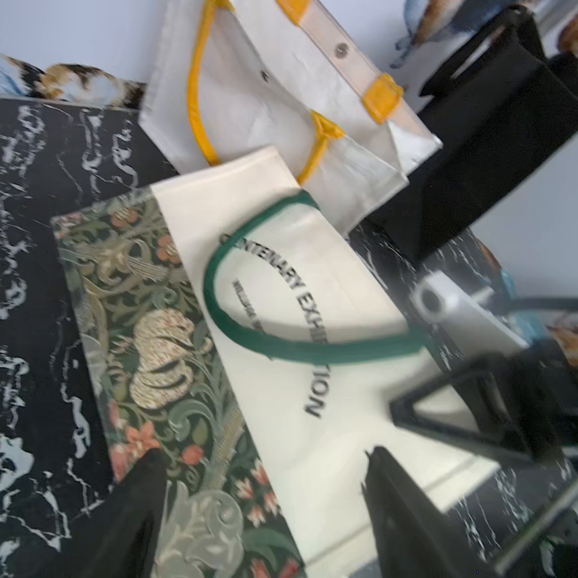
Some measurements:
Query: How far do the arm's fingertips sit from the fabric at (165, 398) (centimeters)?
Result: 15.8 cm in a straight line.
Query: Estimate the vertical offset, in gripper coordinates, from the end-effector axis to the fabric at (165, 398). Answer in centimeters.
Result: It's 8.6 cm down in the gripper's frame.
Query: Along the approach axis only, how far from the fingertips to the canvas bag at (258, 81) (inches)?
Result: Around 12.4 in to go.
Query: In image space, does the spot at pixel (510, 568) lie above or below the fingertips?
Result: The spot at pixel (510, 568) appears below the fingertips in the picture.
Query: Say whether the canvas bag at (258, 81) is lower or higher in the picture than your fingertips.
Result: In the picture, the canvas bag at (258, 81) appears higher than the fingertips.
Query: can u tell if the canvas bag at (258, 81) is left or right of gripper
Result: Should be left.
